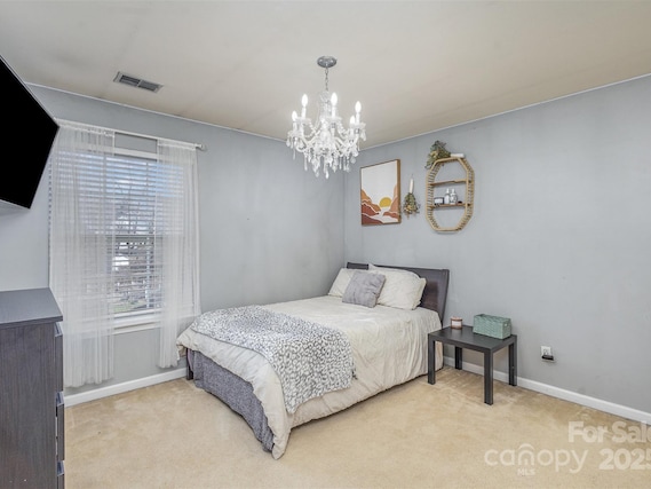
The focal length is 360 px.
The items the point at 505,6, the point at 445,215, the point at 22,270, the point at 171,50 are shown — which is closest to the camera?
the point at 505,6

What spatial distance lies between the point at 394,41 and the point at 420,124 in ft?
5.31

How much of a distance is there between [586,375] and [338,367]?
202cm

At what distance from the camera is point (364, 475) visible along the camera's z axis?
2001mm

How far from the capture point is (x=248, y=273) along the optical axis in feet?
12.8

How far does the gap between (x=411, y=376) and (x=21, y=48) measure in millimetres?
3775

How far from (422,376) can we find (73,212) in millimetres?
3373

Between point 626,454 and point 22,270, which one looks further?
point 22,270

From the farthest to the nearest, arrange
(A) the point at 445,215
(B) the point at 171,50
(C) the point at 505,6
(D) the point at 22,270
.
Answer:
(A) the point at 445,215
(D) the point at 22,270
(B) the point at 171,50
(C) the point at 505,6

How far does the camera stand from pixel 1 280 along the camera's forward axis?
2.54 meters

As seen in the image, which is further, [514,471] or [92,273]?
[92,273]

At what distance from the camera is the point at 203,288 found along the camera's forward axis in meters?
3.54

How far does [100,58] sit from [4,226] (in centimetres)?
140

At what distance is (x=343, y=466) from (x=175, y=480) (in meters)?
0.95

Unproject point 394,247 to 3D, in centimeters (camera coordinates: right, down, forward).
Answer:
(82, 4, 430)

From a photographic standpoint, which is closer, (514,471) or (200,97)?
(514,471)

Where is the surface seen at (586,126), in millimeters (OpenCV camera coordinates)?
(2086, -942, 2880)

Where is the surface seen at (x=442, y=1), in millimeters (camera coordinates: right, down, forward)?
(583, -1213, 1789)

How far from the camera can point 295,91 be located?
2790mm

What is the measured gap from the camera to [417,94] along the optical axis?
2.90 meters

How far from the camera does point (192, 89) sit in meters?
2.78

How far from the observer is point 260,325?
2.88 m

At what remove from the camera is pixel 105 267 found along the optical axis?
2.92 m
